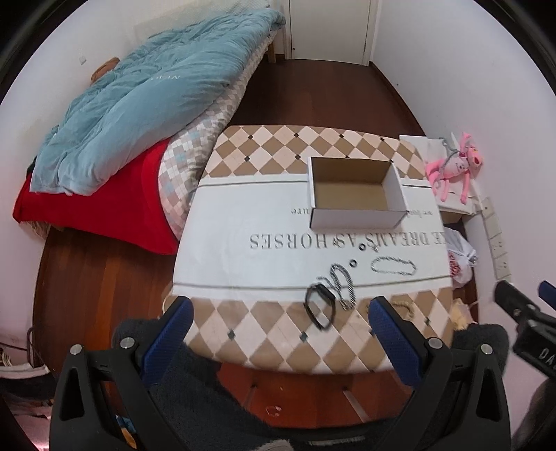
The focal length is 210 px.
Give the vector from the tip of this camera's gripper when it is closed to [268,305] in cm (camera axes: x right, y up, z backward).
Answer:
(-1.7, -8.3, -21.5)

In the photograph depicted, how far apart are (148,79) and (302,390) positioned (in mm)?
1154

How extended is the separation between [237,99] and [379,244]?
697 millimetres

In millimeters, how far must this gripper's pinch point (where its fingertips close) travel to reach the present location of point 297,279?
237

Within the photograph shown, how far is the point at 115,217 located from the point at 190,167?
33.2cm

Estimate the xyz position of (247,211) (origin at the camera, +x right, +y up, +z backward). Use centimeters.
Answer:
(-6.2, 4.8, -42.3)

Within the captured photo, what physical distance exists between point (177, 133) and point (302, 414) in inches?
39.93

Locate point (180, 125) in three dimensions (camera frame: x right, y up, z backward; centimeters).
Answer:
(-27.1, 30.3, -48.3)

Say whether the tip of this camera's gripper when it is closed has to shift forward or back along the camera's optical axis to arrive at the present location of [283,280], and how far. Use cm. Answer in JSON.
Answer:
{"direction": "forward", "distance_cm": 23.2}

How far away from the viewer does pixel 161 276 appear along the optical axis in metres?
0.831

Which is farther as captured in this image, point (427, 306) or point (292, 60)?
point (292, 60)

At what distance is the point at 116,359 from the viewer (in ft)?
0.165

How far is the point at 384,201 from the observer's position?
41.6 centimetres

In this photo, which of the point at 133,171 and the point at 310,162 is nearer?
the point at 310,162

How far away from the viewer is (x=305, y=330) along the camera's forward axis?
1.066ft

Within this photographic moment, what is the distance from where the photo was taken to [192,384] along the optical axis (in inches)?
9.38

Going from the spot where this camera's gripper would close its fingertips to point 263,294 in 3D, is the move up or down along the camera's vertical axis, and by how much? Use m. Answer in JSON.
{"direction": "down", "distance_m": 0.066}

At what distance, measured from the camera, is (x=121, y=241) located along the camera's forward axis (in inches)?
35.43

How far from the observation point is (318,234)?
39.5 cm

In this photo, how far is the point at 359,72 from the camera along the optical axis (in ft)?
5.216

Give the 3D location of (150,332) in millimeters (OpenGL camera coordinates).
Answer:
(-54, -41, -71)

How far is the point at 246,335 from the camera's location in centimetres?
32.5

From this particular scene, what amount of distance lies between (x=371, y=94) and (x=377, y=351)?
1.853 metres

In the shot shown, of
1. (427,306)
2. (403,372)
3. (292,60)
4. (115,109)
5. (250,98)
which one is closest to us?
(403,372)

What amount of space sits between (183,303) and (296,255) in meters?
0.295

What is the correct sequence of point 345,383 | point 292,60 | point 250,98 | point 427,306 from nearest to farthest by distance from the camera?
point 427,306 < point 345,383 < point 250,98 < point 292,60
